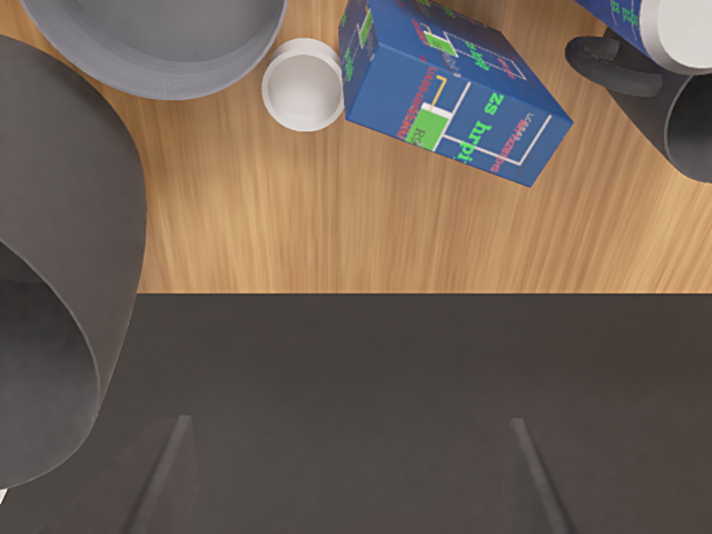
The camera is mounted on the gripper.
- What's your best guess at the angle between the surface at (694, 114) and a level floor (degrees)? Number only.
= 87
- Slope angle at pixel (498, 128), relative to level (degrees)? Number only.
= 0
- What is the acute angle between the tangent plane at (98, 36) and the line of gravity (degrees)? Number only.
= 2
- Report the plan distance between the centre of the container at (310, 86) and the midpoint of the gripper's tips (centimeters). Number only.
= 3.1
